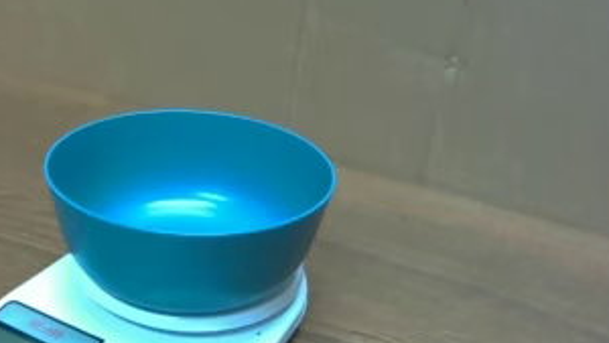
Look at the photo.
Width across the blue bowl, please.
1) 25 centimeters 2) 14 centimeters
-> 2)
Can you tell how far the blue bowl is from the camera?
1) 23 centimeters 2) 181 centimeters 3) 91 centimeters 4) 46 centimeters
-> 4)
